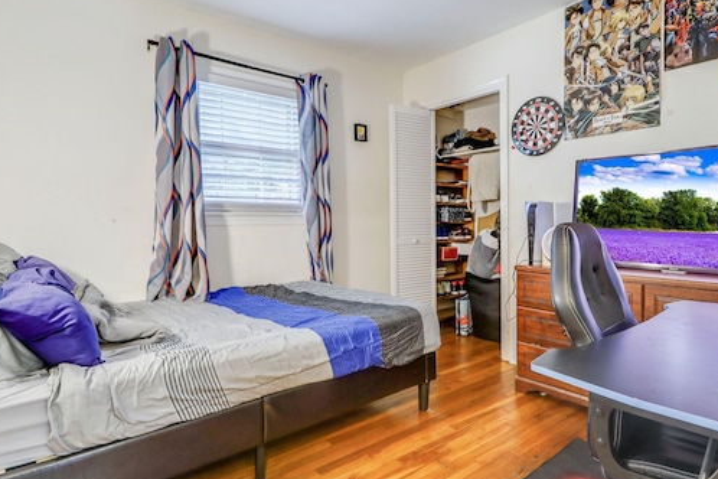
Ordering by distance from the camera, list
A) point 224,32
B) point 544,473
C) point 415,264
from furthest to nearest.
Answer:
point 415,264 → point 224,32 → point 544,473

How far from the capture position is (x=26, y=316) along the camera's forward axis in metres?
1.46

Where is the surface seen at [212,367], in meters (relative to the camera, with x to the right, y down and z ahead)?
(-0.57, 0.50, 1.78)

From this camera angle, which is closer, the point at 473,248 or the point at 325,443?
the point at 325,443

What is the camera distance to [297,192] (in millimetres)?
3698

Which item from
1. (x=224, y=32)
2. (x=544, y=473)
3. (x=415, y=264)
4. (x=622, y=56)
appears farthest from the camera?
(x=415, y=264)

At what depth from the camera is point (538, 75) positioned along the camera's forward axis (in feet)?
10.2

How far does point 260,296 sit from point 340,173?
4.63 ft

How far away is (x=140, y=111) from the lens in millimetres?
3029

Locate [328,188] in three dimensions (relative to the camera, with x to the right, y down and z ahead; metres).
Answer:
(-0.25, -0.43, 3.63)

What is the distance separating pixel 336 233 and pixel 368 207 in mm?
428

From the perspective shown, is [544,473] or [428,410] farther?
[428,410]

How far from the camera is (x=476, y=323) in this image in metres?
4.18

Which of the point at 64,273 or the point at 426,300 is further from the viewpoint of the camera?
the point at 426,300

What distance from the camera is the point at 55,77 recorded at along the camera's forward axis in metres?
2.75

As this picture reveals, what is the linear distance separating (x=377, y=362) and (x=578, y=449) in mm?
1056

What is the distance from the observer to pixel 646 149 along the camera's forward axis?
8.39 ft

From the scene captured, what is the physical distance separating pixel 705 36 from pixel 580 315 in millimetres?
2191

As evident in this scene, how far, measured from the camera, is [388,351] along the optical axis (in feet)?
7.51

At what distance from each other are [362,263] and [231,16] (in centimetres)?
225

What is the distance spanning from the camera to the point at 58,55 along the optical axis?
2.75m

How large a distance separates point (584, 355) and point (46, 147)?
3074 millimetres

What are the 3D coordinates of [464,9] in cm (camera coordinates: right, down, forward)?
(76, -163, 299)
